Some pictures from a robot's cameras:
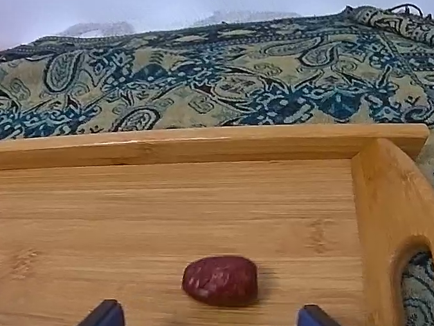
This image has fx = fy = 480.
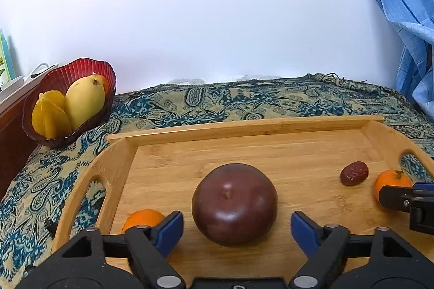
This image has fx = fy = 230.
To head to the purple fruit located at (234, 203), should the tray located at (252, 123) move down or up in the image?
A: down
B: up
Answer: A
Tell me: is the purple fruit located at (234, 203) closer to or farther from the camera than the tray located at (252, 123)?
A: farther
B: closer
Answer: B
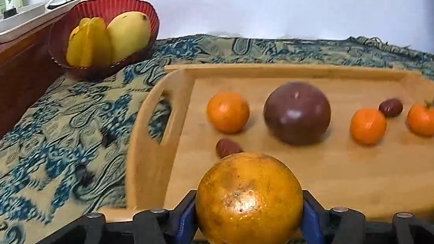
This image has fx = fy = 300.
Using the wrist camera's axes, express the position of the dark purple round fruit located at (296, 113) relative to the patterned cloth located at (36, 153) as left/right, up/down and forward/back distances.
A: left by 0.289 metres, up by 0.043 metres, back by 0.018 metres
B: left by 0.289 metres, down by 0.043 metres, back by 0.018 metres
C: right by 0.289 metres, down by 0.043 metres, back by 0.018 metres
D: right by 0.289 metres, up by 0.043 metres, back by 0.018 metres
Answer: D
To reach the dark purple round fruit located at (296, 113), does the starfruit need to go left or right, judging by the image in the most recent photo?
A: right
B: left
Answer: A
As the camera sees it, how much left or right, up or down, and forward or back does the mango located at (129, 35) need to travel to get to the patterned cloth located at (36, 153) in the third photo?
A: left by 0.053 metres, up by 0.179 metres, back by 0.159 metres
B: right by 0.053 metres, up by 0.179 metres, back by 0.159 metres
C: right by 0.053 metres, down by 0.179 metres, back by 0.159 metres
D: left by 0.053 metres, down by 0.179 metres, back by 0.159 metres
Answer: D
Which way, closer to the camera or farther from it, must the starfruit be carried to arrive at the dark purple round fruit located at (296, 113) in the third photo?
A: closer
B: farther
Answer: A
